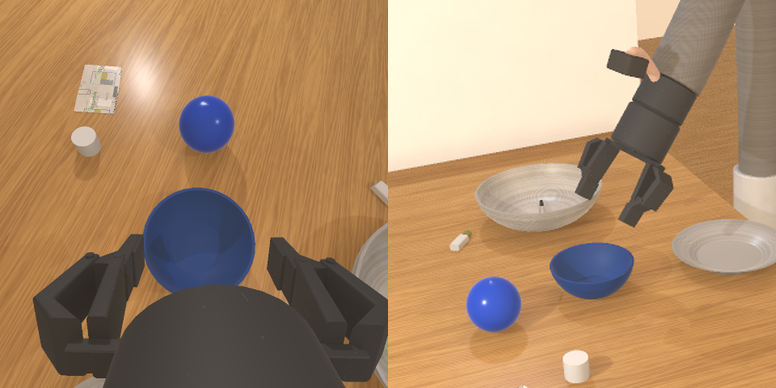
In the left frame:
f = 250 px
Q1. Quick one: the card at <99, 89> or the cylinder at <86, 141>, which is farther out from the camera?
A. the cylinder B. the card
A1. B.

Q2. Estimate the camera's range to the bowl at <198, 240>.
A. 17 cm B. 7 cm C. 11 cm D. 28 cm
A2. D.

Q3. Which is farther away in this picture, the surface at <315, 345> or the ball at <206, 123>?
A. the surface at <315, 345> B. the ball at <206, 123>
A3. B.

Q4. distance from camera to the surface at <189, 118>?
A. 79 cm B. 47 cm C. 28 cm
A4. C.

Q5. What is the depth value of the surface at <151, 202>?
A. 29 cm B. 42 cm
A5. A.

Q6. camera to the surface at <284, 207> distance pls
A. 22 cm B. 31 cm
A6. B.

